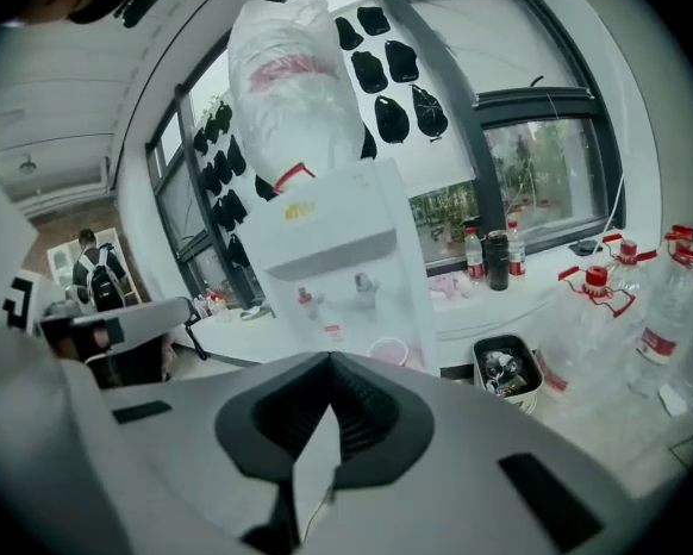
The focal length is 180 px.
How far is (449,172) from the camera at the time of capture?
67.4 centimetres

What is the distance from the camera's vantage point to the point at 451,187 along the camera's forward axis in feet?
2.323

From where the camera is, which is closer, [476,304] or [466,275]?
[476,304]

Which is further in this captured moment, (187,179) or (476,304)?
(187,179)

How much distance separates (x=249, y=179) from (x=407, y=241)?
3.796ft

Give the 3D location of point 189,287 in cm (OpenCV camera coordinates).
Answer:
(-171.7, 13.7, 158.8)

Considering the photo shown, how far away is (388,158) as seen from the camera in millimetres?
207

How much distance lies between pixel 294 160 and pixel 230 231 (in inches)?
46.72

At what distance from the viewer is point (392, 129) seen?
64.3cm

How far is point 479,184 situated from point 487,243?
27.4 cm

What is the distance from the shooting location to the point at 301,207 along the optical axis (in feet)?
0.819

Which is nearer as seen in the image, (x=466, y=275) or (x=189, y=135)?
(x=466, y=275)

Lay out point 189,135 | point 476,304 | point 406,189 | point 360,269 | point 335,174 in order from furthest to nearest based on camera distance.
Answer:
1. point 189,135
2. point 406,189
3. point 476,304
4. point 360,269
5. point 335,174

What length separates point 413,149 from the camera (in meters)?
0.667

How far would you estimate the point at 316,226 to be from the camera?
0.256 meters

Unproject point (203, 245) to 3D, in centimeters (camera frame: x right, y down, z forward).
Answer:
(-123.6, -25.8, 127.4)

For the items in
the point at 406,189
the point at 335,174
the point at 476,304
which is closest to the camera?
the point at 335,174

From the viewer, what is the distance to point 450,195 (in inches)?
28.84

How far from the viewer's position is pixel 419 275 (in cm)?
26.3

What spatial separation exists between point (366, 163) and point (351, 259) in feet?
0.482

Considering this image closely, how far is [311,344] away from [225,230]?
1.246 m

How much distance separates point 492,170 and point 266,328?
133.4 cm

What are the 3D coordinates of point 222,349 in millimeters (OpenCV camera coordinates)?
(-1041, 627, 1283)
